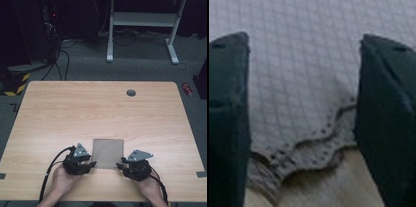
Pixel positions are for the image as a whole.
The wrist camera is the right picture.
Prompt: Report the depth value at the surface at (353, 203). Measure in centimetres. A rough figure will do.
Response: 11 centimetres.

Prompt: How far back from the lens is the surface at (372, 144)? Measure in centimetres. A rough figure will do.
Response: 9 centimetres.

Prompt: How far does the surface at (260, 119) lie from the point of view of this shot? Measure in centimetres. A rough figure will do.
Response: 11 centimetres.

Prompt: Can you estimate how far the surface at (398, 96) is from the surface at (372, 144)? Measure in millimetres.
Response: 16 millimetres.

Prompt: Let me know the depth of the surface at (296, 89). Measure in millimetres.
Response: 106 millimetres.

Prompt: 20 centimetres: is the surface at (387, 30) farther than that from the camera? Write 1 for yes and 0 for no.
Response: 0

